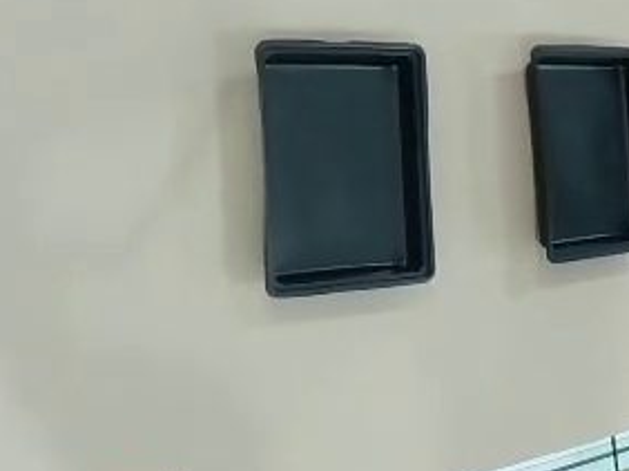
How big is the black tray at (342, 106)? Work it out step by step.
Physical size ≈ 18.9 cm
Edge pixels: (340, 42), (350, 288)
Apparent size = sqrt((350 - 340)^2 + (288 - 42)^2) = 246 px
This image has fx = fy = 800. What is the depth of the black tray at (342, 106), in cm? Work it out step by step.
Distance = focal length * physical size / apparent size = 800 * 18.9 / 246 = 61.5 cm
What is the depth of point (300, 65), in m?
0.612
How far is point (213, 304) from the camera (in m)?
0.596
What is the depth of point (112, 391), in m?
0.567
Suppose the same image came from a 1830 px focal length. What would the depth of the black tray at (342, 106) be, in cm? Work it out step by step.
Distance = focal length * physical size / apparent size = 1830 * 18.9 / 246 = 140.6 cm
